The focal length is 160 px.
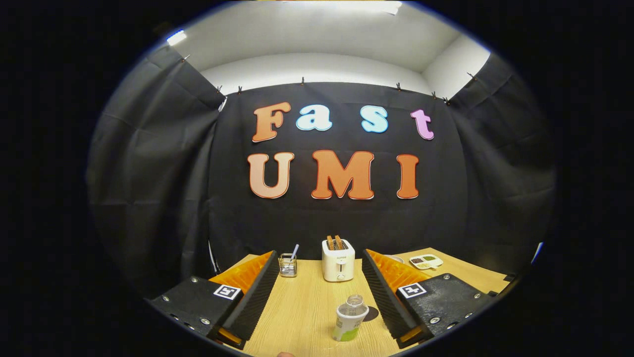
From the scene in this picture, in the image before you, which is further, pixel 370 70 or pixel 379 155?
pixel 370 70

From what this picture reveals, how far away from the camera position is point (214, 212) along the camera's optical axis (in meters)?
0.823

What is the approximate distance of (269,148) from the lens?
916 millimetres

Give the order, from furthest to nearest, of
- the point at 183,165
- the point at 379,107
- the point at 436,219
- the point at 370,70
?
the point at 370,70
the point at 379,107
the point at 436,219
the point at 183,165

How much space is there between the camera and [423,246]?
2.661ft

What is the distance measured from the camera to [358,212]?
0.835 metres

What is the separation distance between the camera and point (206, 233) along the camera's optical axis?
778 mm

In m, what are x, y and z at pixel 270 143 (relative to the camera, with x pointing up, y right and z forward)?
(0.292, -0.310, 0.922)

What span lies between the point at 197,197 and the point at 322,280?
0.842 meters

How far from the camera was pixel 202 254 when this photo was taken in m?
0.700

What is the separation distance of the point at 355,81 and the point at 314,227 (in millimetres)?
1372

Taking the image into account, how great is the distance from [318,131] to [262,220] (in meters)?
0.680

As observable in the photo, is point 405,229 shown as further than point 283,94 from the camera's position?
No

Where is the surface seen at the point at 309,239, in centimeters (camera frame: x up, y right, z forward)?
(-33.3, -6.4, 81.7)

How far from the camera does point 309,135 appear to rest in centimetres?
92.5

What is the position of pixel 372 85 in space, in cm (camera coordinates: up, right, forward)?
(92.7, 41.6, 102.9)

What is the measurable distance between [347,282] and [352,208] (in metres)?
0.442

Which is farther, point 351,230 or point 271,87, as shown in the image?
point 271,87

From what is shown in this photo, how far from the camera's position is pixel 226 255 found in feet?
2.618

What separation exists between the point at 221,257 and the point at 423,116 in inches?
72.53

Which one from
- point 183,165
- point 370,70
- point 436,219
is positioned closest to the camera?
point 183,165

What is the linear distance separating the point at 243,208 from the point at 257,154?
37.5 cm

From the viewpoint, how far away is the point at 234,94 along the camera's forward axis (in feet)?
3.300
